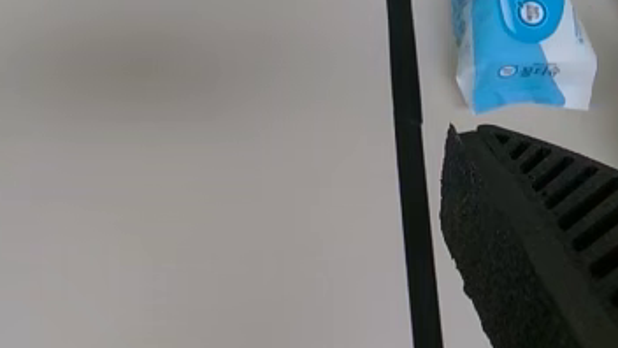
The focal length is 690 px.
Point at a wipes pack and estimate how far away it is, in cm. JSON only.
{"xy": [525, 51], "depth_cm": 43.9}
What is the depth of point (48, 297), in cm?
42.1
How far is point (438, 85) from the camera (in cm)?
48.5
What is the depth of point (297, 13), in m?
0.507
